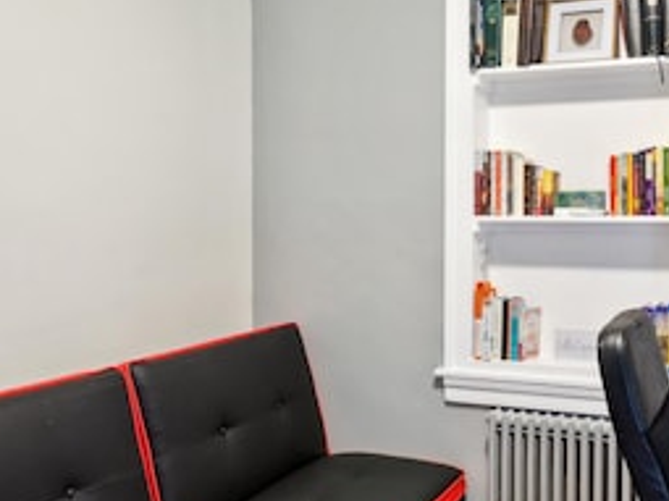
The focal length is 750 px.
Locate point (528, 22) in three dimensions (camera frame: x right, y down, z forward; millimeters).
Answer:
(660, -768, 2447)

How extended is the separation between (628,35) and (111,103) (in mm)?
1638

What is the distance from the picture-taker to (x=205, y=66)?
282 cm

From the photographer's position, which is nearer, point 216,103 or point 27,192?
point 27,192

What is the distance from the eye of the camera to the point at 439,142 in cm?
261

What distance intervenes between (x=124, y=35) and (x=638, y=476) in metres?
2.01

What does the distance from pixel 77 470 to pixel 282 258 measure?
122cm

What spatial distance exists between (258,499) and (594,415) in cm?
108

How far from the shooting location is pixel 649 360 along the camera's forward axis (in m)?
1.55

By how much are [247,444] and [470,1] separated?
64.1 inches

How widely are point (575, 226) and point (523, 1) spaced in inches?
30.9

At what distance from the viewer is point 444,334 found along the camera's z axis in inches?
103

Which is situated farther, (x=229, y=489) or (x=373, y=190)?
(x=373, y=190)

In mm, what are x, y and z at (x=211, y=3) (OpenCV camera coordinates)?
(-423, -895, 2838)

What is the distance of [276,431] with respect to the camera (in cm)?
254

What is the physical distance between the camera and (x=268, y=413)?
8.31ft

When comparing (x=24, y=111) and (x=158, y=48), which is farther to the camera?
(x=158, y=48)

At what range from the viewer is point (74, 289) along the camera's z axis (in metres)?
2.35

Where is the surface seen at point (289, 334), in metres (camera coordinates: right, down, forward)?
(-0.14, 0.31, 2.79)

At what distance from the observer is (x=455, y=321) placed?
8.45ft

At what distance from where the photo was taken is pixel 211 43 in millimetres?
2843
